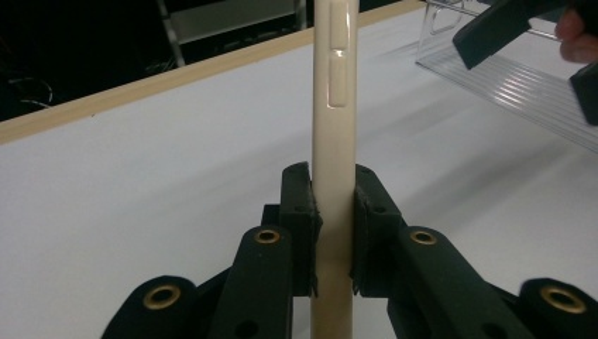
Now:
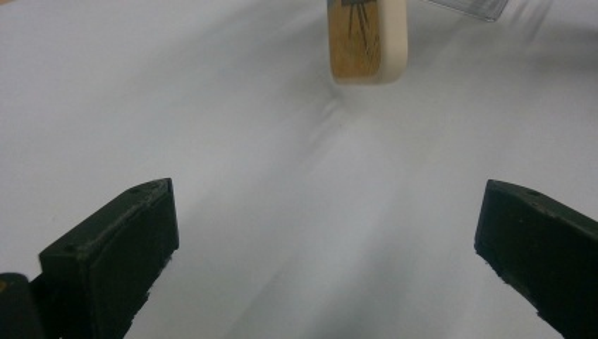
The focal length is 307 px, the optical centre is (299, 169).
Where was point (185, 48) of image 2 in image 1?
[298, 158]
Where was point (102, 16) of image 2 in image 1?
[239, 111]
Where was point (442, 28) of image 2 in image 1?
[589, 184]
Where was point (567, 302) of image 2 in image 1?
on the gripper
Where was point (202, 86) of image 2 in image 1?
hidden
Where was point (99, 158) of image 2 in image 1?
[201, 263]
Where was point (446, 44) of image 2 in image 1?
[593, 208]
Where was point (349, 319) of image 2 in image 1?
out of view
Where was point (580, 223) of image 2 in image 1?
on the gripper
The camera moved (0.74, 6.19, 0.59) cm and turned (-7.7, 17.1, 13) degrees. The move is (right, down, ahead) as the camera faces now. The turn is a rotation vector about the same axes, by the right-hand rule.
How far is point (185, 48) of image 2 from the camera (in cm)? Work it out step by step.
In image 1: (298, 158)
Lens distortion: small
Without the rotation = (298, 158) rotated by (7.7, -17.1, -13) degrees = (196, 126)
Shift in y = 126 - 48 = 78 px
Pixels from centre = 126 - 169 = -43 px
Depth = (focal length * move down - pixels from centre * move ahead) / shift = (307 * 6.19 - (-43) * 0.59) / 78 = (1900.33 - (-25.37)) / 78 = 1925.7 / 78 = 24.7 cm
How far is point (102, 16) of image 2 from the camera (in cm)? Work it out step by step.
In image 1: (239, 111)
Lens distortion: small
Without the rotation = (239, 111) rotated by (7.7, -17.1, -13) degrees = (112, 86)
Shift in y = 86 - 16 = 70 px
Pixels from centre = 86 - 169 = -83 px
Depth = (focal length * move down - pixels from centre * move ahead) / shift = (307 * 6.19 - (-83) * 0.59) / 70 = (1900.33 - (-48.97)) / 70 = 1949.3 / 70 = 27.8 cm
